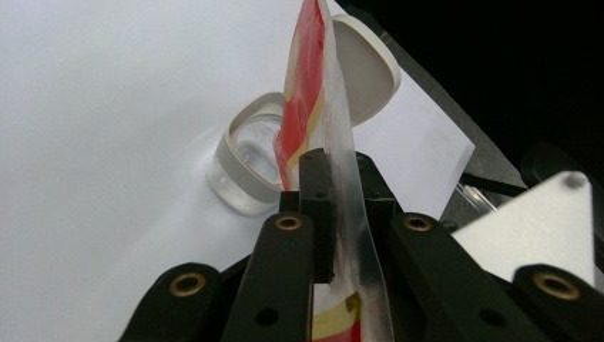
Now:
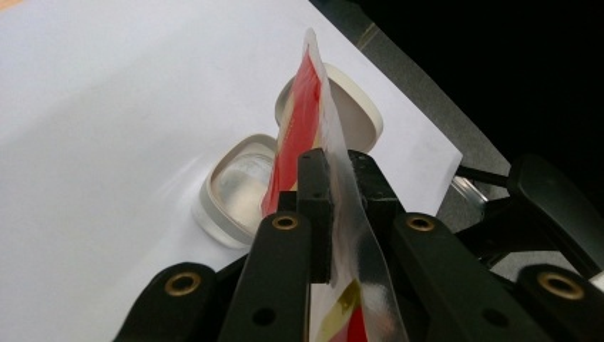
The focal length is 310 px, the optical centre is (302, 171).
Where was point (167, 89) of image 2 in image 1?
[186, 61]
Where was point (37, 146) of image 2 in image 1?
[61, 103]
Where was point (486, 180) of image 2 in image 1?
[497, 190]
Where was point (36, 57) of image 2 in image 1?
[65, 23]
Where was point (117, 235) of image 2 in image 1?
[132, 194]
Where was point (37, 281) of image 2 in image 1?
[53, 230]
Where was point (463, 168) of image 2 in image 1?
[474, 178]
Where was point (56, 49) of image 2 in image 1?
[84, 17]
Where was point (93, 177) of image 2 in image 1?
[111, 137]
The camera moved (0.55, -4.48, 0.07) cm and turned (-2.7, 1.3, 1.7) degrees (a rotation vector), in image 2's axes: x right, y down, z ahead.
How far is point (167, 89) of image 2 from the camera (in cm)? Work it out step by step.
Same point in image 1: (186, 61)
Lens distortion: small
Without the rotation = (186, 61) rotated by (2.7, -1.3, -1.7) degrees = (172, 47)
Disparity in y = 47 - 89 = -42 px
Pixels from centre = 47 - 171 = -124 px
Depth = (focal length * move down - pixels from centre * move ahead) / disparity = (310 * (-4.48) - (-124) * 0.07) / (-42) = (-1388.8 - (-8.68)) / (-42) = -1380.12 / (-42) = 32.9 cm
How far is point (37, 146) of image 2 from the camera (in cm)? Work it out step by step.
Same point in image 1: (61, 103)
Lens distortion: small
Without the rotation = (61, 103) rotated by (2.7, -1.3, -1.7) degrees = (45, 94)
Disparity in y = 94 - 146 = -52 px
Pixels from centre = 94 - 171 = -77 px
Depth = (focal length * move down - pixels from centre * move ahead) / disparity = (310 * (-4.48) - (-77) * 0.07) / (-52) = (-1388.8 - (-5.39)) / (-52) = -1383.41 / (-52) = 26.6 cm
